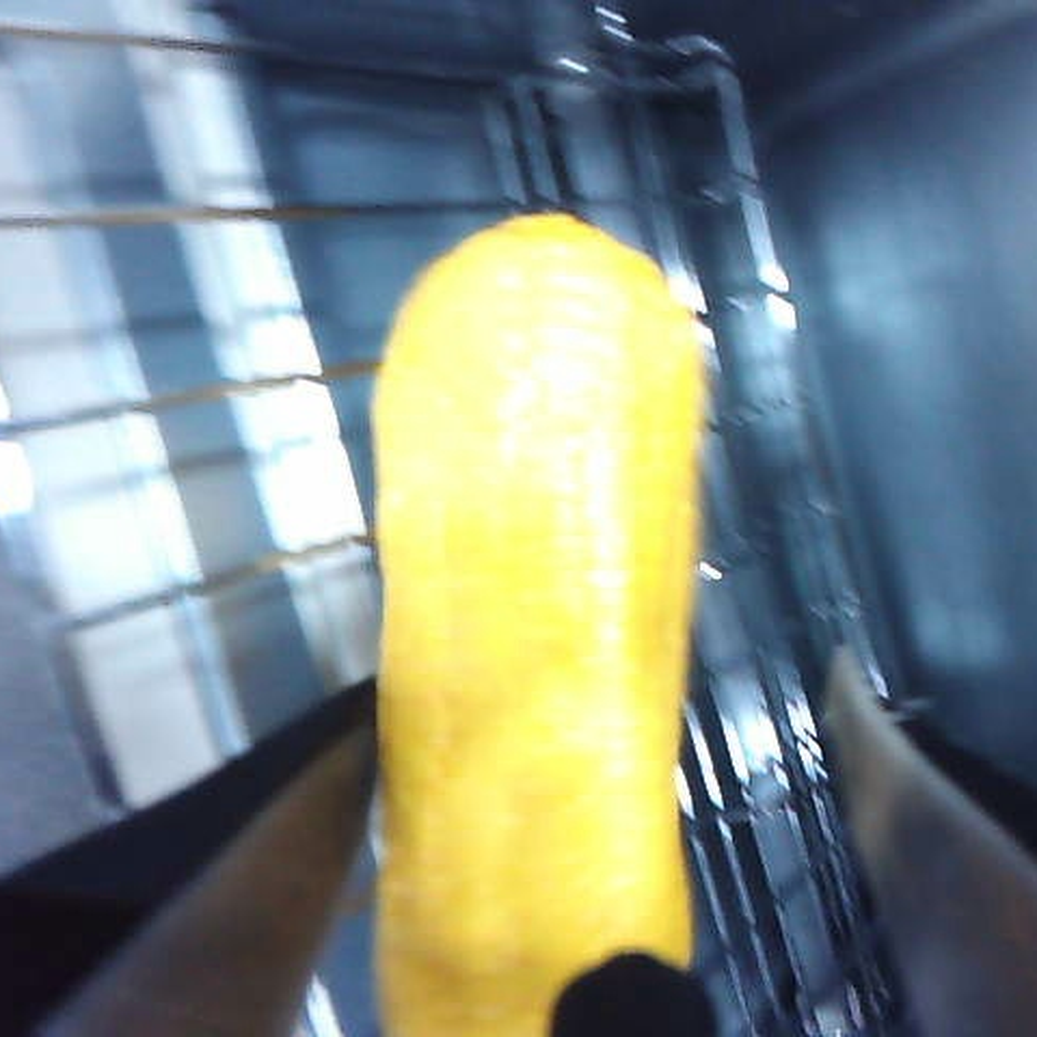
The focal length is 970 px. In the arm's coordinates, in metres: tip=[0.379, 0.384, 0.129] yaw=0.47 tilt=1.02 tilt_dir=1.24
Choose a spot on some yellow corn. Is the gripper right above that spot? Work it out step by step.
Yellow corn: at (539, 608)
Spot straight below the gripper: (625, 749)
Offset right in the image ≈ -0.020 m
Offset up in the image ≈ 0.014 m
Image right, in the arm's axes = (cos(yaw), sin(yaw)) = (cos(0.47), sin(0.47)) = (0.892, 0.453)
Image up, in the arm's axes = (-sin(yaw), cos(yaw)) = (-0.453, 0.892)
Move = offset right × image right + offset up × image up = -0.020 × (0.892, 0.453) + 0.014 × (-0.453, 0.892) = (-0.024, 0.003) m
New position = tip + move = (0.379, 0.384) + (-0.024, 0.003) = (0.355, 0.387) m
Length of the move = √((-0.024)² + 0.003²) = 0.024 m
Lined up (within 0.02 m)? 0.024 ≥ 0.02, so no
